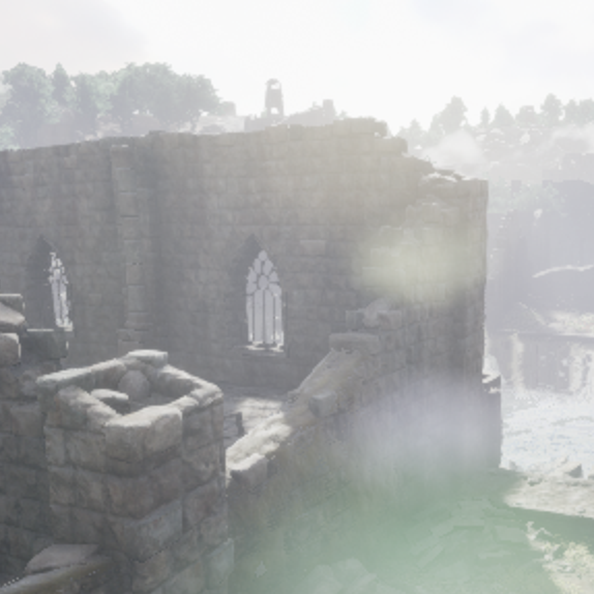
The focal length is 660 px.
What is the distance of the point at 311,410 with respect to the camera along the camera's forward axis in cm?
1086

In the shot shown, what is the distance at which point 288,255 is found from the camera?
18.0m

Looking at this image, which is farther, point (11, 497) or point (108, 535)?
point (11, 497)

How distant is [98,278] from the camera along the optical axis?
22.3m

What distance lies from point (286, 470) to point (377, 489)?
3.10m

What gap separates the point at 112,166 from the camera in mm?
20734

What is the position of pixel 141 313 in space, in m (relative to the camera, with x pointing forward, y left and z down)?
(20.72, 4.35, 0.54)

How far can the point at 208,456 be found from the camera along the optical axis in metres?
8.02

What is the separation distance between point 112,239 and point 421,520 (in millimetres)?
13116

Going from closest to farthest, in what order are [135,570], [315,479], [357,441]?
1. [135,570]
2. [315,479]
3. [357,441]

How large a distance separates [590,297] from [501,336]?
474 inches

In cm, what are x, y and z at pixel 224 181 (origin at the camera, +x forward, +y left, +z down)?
(1899, 181, -311)

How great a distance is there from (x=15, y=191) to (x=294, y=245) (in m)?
10.8

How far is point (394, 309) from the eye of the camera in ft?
42.0

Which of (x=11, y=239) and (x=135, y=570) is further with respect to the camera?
(x=11, y=239)

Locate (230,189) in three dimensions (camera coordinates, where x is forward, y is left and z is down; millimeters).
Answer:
(18893, 1646, -2874)

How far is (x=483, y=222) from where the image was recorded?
51.1 ft

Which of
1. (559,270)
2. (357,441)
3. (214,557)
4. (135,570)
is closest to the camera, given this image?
(135,570)

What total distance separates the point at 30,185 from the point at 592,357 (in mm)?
31231

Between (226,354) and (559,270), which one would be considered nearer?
(226,354)

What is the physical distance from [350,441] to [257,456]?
256 centimetres

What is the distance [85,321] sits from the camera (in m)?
22.9

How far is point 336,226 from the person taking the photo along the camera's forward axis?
17.1m
